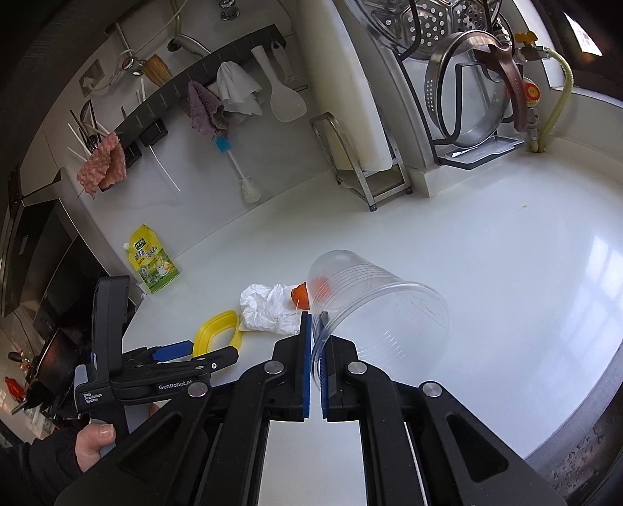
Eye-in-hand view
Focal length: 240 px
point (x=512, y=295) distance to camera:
14.9 cm.
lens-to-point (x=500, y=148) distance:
23.3 cm.
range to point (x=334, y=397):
7.0 cm.
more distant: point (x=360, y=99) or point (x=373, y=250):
Point (x=373, y=250).
